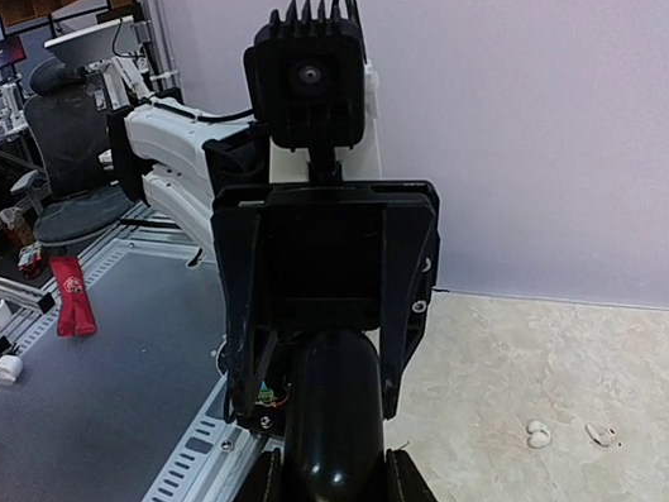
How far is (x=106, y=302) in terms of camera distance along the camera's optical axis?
0.612m

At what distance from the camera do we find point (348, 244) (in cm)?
18.2

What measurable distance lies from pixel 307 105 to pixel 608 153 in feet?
1.421

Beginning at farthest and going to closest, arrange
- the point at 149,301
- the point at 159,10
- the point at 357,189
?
the point at 149,301 > the point at 159,10 > the point at 357,189

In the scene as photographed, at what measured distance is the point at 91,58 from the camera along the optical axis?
777 millimetres

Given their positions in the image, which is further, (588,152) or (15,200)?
(15,200)

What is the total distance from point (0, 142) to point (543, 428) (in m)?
3.319

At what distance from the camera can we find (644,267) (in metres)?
0.478

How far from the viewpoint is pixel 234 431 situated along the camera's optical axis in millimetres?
405

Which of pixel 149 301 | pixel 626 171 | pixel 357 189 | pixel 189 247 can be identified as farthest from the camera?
pixel 189 247

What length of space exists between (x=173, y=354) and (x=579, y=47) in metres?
0.593

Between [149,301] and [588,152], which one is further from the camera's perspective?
[149,301]

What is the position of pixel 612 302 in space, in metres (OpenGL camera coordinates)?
(0.388, -0.072, -0.514)

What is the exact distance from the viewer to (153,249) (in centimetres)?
73.3

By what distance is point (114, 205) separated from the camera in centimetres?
174.3

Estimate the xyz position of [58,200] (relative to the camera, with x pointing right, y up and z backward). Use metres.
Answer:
(-1.417, 0.259, -1.900)

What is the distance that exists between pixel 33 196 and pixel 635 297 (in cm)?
220.3

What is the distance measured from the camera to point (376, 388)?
3.98 inches

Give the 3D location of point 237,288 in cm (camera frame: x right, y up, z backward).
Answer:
(-3.3, -1.3, -14.5)

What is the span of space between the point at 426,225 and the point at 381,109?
1.221ft

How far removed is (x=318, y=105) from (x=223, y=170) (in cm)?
17.7

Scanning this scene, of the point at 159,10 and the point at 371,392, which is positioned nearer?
the point at 371,392

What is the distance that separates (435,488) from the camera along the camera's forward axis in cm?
33.1
